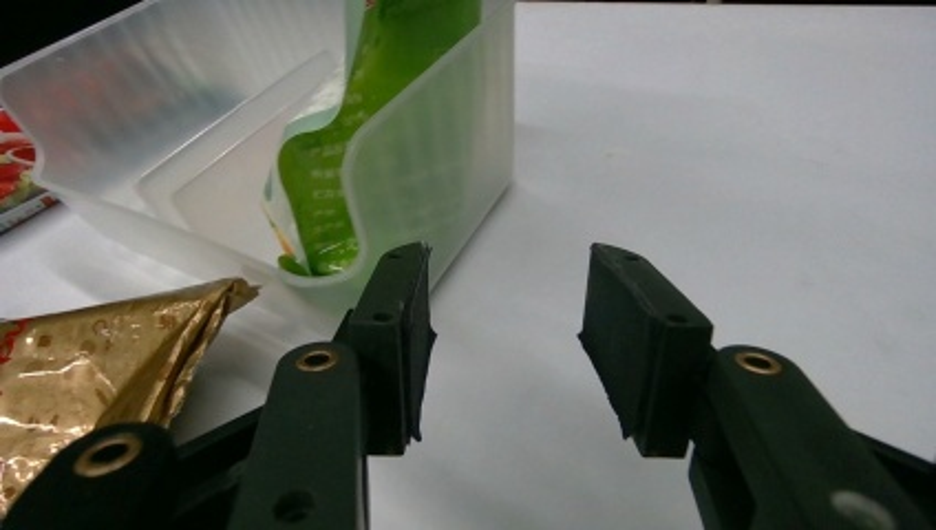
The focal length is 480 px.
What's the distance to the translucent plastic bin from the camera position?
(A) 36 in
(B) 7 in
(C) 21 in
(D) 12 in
(D)
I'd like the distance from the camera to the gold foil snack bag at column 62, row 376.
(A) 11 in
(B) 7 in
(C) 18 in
(B)
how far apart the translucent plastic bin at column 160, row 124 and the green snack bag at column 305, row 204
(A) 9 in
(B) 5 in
(A)
